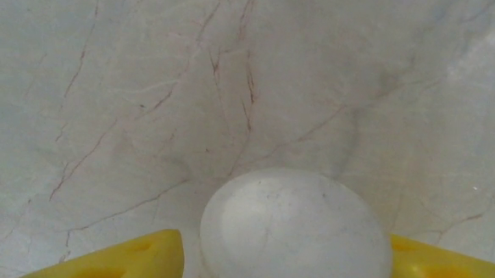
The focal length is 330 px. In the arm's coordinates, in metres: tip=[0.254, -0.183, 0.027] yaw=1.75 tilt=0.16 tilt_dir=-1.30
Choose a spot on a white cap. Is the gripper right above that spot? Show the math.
White cap: pixel (292, 230)
Spot straight below the gripper: (274, 217)
Gap right in the image ≈ 0.007 m
Gap up in the image ≈ 0.018 m, ignoring height (the point only appears below the landing spot because of the viewpoint)
Image right, in the arm's axes = (cos(yaw), sin(yaw)) = (cos(1.75), sin(1.75)) = (-0.178, 0.984)
Image up, in the arm's axes = (-sin(yaw), cos(yaw)) = (-0.984, -0.178)
Move = gap right × image right + gap up × image up = 0.007 × (-0.178, 0.984) + 0.018 × (-0.984, -0.178) = (-0.019, 0.004) m
New position = tip + move = (0.254, -0.183) + (-0.019, 0.004) = (0.235, -0.179) m
Distance to move = √((-0.019)² + 0.004²) = 0.019 m
Lined up (within 0.02 m)? 0.019 < 0.02, so yes
